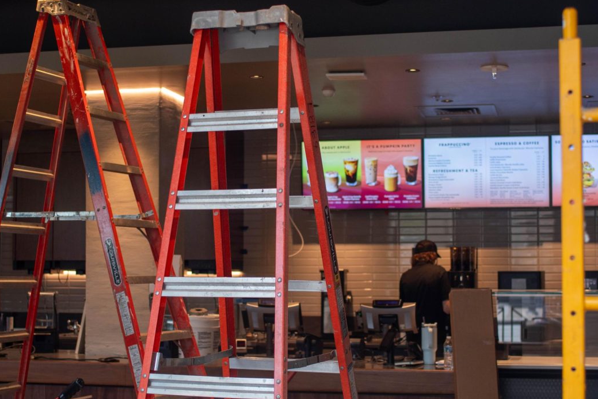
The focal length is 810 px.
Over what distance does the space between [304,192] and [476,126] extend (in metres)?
1.62

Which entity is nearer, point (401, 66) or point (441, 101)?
point (401, 66)

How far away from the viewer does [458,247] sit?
702 cm

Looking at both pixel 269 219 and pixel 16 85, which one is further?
pixel 269 219

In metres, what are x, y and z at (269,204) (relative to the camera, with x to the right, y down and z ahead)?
(-0.07, 0.01, 2.06)

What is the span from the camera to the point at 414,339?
5223 millimetres

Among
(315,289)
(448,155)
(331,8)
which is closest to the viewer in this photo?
(315,289)

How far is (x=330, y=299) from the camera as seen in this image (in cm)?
229

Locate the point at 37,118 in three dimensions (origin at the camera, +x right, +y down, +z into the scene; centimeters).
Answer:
(-93, -29, 287)

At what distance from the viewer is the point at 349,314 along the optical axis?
712 centimetres

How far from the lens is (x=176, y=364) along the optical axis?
2.21 meters

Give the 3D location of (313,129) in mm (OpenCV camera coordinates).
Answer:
(42, -203, 2363)

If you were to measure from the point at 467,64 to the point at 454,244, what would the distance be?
9.43ft

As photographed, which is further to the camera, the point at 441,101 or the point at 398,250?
the point at 398,250

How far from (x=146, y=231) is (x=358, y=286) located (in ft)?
15.5

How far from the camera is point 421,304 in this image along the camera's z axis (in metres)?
5.92

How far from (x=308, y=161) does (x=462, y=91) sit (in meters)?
3.46

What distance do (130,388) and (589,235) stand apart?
14.3 feet

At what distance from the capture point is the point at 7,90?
5365mm

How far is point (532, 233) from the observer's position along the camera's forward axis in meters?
7.11

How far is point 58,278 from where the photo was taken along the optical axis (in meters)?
7.96

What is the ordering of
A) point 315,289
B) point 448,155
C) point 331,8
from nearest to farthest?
point 315,289 → point 331,8 → point 448,155

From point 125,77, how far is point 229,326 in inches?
107
